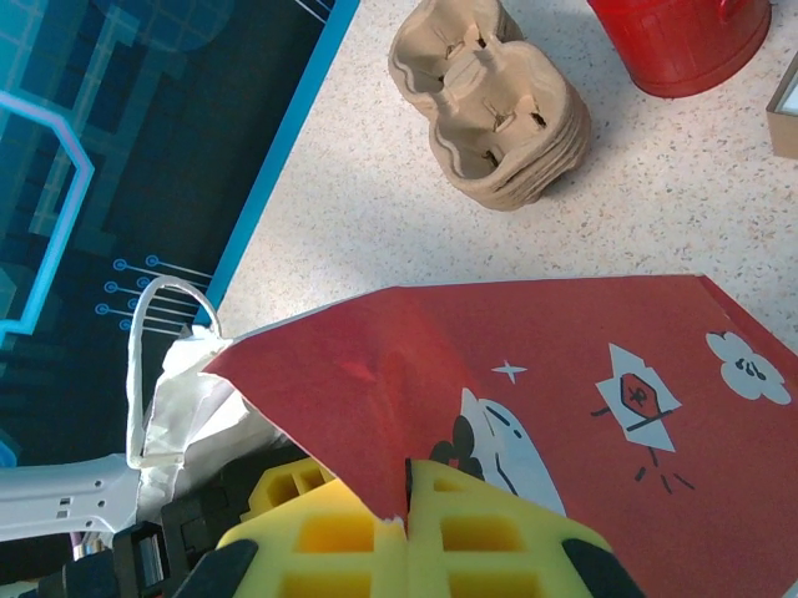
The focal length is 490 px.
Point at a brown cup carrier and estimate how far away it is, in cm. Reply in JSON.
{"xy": [508, 118], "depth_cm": 39.6}
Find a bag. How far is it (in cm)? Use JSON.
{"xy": [201, 426], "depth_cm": 13.5}
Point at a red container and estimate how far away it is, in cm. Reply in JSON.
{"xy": [680, 46], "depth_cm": 30.7}
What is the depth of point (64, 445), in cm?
76.5
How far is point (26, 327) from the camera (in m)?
0.660
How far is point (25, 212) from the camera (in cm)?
60.3
